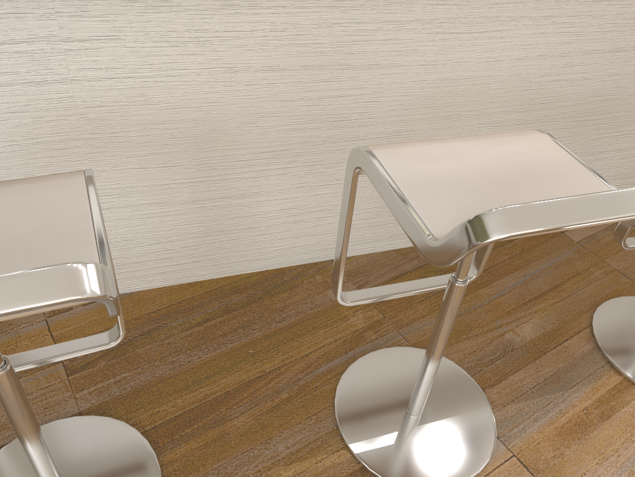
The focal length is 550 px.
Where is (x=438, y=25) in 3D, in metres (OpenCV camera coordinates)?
(0.32, -0.56, 1.43)

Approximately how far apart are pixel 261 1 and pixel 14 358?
93 cm

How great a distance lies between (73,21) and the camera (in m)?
1.16

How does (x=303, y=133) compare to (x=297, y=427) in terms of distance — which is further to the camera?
(x=303, y=133)

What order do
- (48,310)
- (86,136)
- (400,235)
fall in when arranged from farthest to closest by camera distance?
(400,235) > (86,136) > (48,310)

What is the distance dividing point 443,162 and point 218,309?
3.03 ft

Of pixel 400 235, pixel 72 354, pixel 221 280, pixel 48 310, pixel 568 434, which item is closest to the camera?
pixel 48 310

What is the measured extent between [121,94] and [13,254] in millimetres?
679

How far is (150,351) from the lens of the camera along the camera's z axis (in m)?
1.52

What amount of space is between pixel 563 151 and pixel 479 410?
0.73 m

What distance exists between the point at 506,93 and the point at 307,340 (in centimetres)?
94

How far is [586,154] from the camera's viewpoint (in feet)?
6.36

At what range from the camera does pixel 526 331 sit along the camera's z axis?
169 centimetres

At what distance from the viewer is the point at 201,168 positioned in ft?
4.87

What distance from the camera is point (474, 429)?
1.40 metres

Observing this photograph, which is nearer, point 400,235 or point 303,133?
point 303,133

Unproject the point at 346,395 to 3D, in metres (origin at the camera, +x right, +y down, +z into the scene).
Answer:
(0.08, 0.41, 1.45)

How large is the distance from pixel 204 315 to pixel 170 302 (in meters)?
0.12

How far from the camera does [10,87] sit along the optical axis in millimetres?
1205

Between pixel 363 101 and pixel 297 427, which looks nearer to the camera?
pixel 297 427

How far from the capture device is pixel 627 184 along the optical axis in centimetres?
212

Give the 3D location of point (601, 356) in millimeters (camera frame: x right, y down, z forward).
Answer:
(843, 351, 1634)

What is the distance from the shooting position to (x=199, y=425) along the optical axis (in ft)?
4.47
